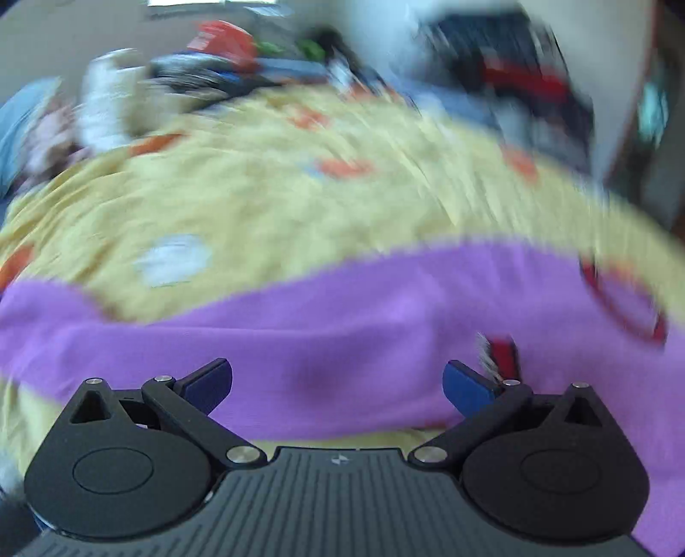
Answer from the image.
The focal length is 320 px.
Report the depth value at the spot at (404,439).
[a] 32.1 centimetres
[b] 9.5 centimetres
[c] 17.4 centimetres
c
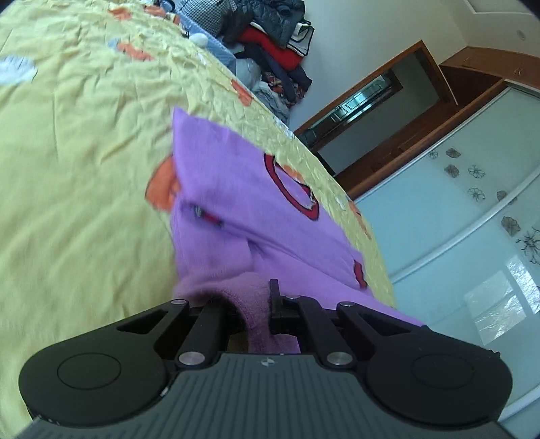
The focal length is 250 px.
Report the depth value at the spot at (315,119).
[a] 241.2 centimetres
[b] 140.8 centimetres
a
